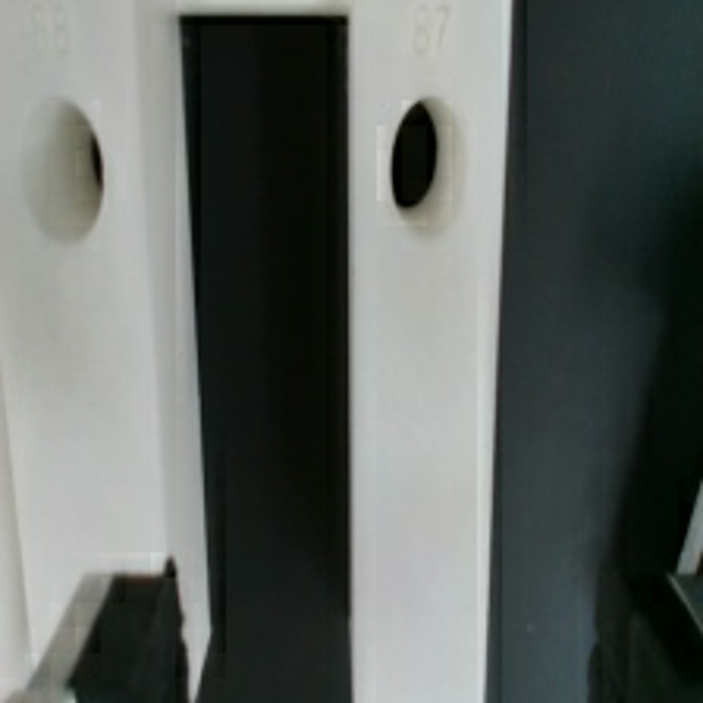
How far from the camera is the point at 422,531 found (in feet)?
0.35

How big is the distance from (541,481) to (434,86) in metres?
0.08

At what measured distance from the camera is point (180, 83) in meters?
0.12

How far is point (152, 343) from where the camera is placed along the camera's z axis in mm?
97

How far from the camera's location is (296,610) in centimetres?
14.2

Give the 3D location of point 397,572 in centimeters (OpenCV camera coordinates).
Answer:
(0.9, 2.8, 10.9)

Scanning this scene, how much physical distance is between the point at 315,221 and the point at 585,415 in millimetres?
80

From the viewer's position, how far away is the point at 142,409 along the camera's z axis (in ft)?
0.32

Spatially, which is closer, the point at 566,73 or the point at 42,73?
the point at 42,73

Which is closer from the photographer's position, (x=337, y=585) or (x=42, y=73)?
(x=42, y=73)

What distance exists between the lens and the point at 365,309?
10.1 centimetres

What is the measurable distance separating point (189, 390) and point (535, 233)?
0.09 metres

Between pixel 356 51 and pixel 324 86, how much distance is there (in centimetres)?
3.0

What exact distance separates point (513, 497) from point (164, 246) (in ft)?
0.32

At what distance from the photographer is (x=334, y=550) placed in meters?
0.14

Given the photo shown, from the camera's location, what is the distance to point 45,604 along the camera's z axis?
10.3cm

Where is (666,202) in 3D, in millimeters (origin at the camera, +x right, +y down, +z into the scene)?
(82, -21, 131)

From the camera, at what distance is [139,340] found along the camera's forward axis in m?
0.10

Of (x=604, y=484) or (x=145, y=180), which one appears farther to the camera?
(x=604, y=484)

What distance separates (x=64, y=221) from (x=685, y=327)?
0.501 feet

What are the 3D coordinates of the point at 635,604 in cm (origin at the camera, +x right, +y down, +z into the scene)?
(4.1, 2.1, 7.4)
